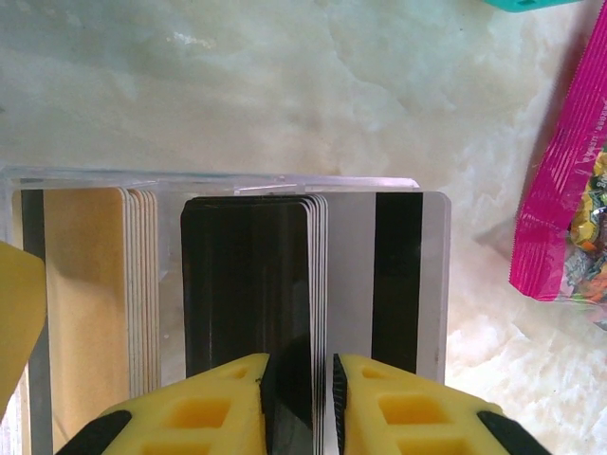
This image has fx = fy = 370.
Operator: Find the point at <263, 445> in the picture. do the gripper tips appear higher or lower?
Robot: Higher
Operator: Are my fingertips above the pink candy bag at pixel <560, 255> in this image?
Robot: No
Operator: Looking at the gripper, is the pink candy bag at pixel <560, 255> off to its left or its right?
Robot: Right
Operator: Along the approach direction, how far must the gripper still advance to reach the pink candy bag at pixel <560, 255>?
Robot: Around 10 centimeters
